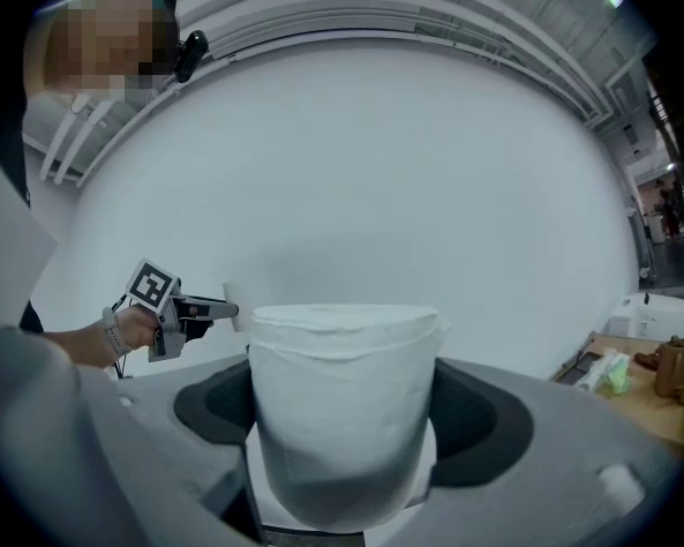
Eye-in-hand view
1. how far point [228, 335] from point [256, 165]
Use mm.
Just about 529 mm.
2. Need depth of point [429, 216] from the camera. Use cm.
Approximately 45.8 cm.
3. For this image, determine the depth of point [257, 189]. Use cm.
Close to 46.6 cm.
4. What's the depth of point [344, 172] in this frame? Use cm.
It's roughly 47.1 cm from the lens.
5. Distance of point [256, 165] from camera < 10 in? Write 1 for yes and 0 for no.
0
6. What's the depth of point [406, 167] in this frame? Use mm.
475 mm from the camera.
